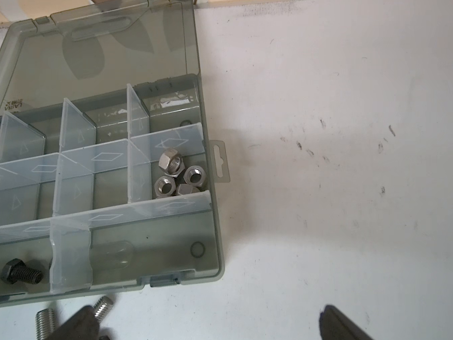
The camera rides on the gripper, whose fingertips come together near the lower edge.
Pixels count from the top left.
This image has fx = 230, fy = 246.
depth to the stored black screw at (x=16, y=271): 24.5 cm
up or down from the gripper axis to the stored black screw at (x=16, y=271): Down
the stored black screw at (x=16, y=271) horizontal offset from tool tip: Left 20.5 cm
